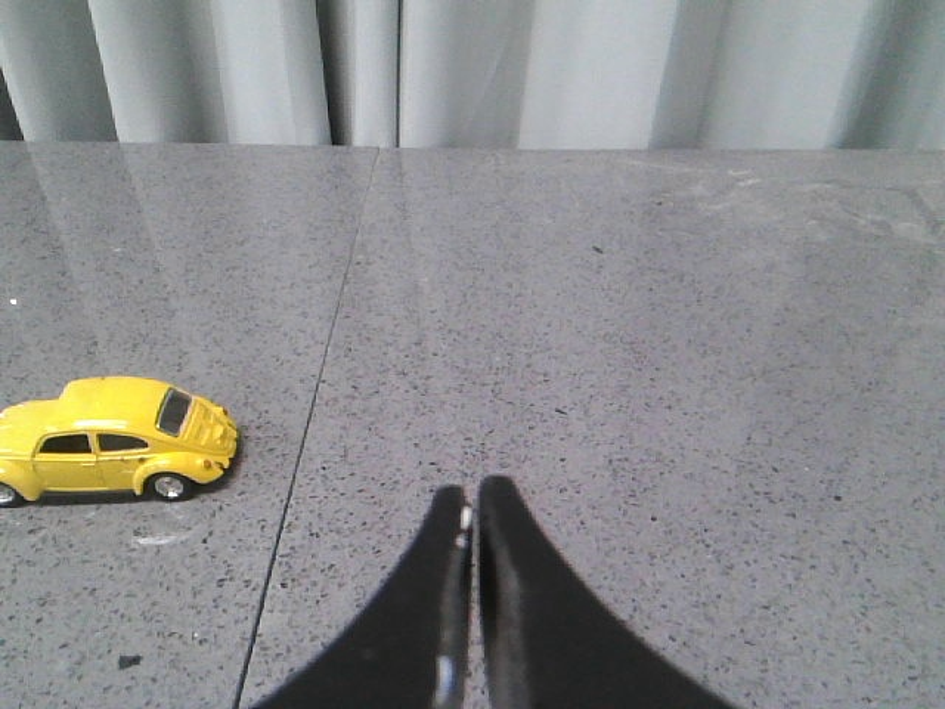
Prompt: Would the gripper have to move left or right to meet the yellow beetle?
Response: Left.

Prompt: Robot self-check: advance 20 cm in gripper direction; still short of the yellow beetle? (yes/no)
Response: No.

